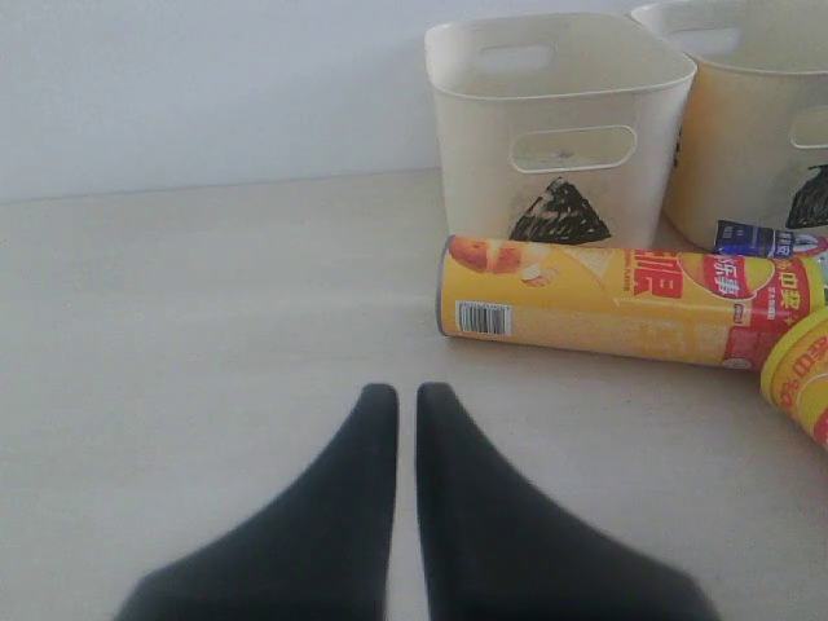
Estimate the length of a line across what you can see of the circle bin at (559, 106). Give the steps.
True size ≈ 16.3 cm
Edge pixels: (438, 120), (677, 134)
Size in pixels = √((677 − 438)² + (134 − 120)²) = 239 px
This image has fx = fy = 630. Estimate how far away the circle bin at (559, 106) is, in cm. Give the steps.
Depth = focal length × true size ÷ size in pixels = 630 × 16.3 ÷ 239 = 43.0 cm
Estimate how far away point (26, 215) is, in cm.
66.8
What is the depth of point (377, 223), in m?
0.600
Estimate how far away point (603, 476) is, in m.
0.341
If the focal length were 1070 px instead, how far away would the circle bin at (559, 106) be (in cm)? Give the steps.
Depth = focal length × true size ÷ size in pixels = 1070 × 16.3 ÷ 239 = 73.0 cm
